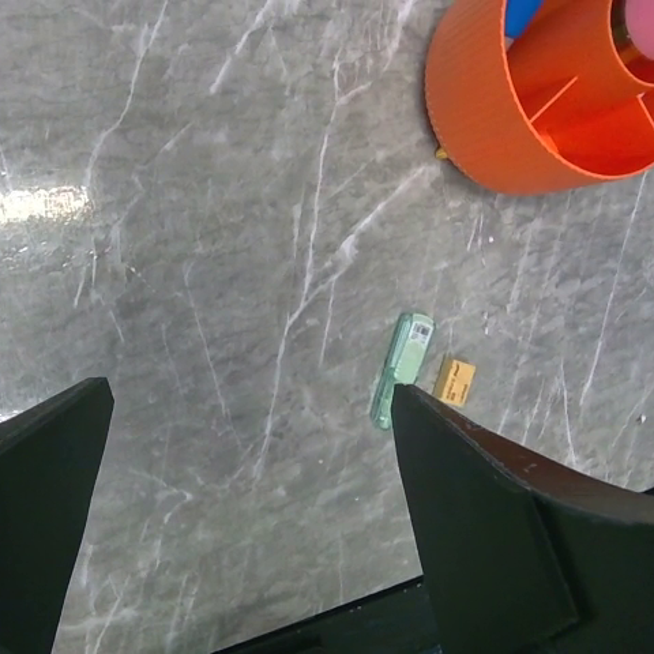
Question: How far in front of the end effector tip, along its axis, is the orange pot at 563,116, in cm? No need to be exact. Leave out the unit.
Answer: 23

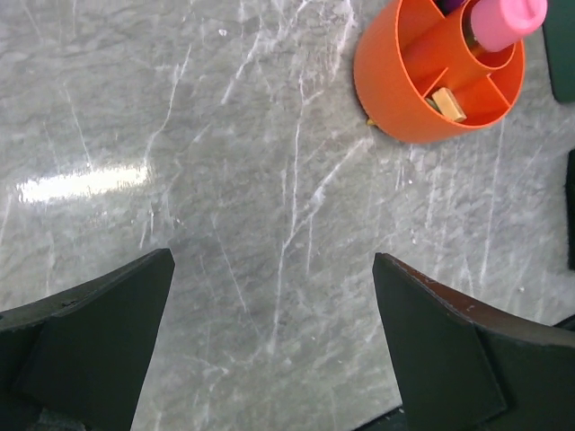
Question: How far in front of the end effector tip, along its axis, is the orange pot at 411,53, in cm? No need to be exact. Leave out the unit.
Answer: 26

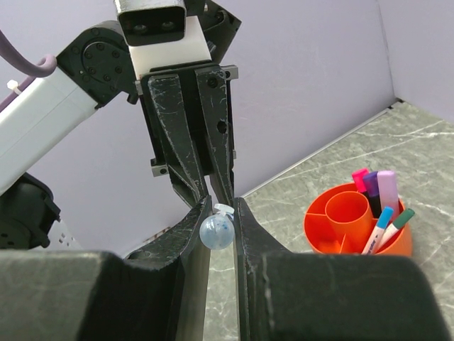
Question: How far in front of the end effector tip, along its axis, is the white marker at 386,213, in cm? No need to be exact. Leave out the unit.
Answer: 12

